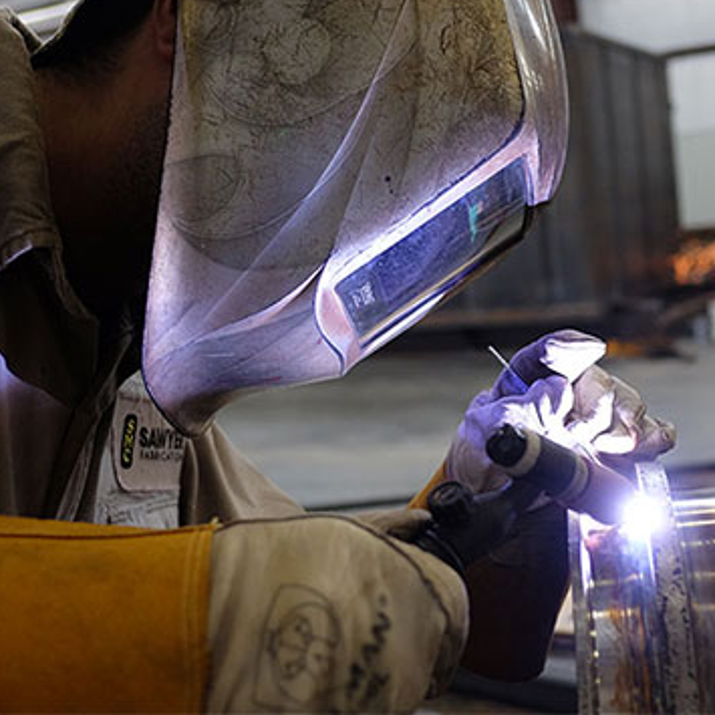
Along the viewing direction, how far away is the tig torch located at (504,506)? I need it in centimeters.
about 99.6 centimeters
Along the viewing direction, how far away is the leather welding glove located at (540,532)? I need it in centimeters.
about 123.8 centimeters
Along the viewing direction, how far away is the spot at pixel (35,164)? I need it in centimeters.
about 103.0 centimeters
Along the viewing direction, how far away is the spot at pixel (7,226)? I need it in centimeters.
about 101.3 centimeters
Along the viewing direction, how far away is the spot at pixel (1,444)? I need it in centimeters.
about 107.1 centimeters
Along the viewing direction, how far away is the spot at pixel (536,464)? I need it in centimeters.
about 99.8 centimeters
